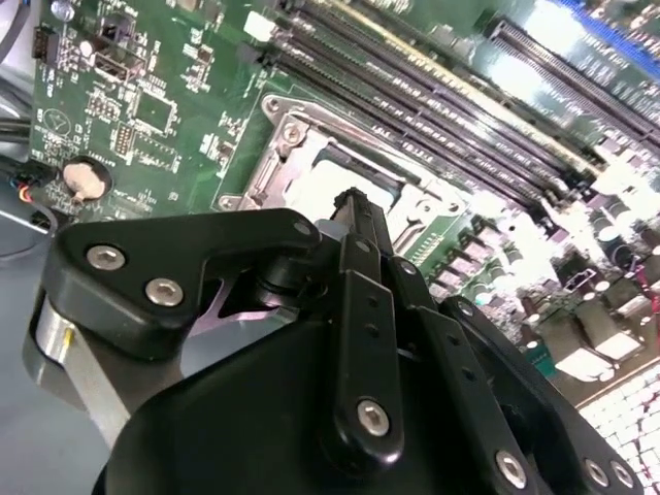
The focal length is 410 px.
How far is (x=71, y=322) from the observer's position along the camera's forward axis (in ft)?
0.238

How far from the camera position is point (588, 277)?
20.1 centimetres

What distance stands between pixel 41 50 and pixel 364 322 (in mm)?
176

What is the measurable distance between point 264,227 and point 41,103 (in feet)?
0.492

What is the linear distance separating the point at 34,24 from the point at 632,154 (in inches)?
10.03

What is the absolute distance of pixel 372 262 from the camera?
118 mm

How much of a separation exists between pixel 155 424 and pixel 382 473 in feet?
0.113

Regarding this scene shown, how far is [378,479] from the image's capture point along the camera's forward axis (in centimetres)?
6.3

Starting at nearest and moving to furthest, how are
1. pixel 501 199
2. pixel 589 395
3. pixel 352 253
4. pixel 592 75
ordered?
pixel 352 253, pixel 592 75, pixel 501 199, pixel 589 395

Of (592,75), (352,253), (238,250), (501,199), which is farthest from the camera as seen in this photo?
(501,199)

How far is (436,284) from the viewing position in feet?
0.705

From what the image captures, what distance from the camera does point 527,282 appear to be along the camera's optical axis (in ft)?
0.714

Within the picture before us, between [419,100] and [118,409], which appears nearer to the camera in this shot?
[118,409]

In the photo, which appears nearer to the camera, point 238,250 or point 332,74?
point 238,250

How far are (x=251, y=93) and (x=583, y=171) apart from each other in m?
0.144

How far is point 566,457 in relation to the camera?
0.082 meters

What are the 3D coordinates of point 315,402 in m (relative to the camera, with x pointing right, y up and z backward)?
(-0.002, -0.028, -0.072)

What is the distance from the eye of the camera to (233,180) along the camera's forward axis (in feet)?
0.650

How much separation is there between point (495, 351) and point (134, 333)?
8.9cm

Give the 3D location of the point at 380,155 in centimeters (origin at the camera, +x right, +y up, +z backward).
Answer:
(2.3, 3.9, -18.0)

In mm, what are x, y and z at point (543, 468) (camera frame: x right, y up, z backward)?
(46, -48, -86)

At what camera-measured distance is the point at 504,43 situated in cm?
14.5

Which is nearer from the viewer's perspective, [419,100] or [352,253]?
[352,253]
